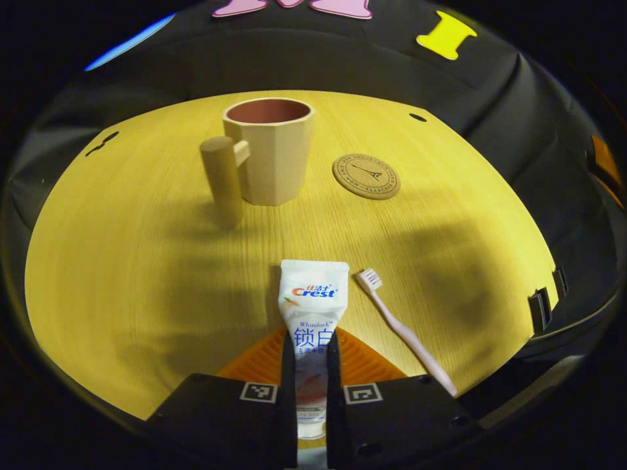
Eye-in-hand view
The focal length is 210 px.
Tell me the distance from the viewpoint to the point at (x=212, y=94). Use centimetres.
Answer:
I'd say 37.2 centimetres.
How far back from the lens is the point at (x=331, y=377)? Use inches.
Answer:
Somewhere near 3.1 inches.
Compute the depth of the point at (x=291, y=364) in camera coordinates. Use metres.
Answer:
About 0.089 metres from the camera.
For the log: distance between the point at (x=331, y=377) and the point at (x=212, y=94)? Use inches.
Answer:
It comes to 24.7 inches.
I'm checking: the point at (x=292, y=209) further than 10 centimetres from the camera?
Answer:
Yes.
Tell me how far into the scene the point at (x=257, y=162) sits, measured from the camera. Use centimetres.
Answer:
Somewhere near 15.1 centimetres.
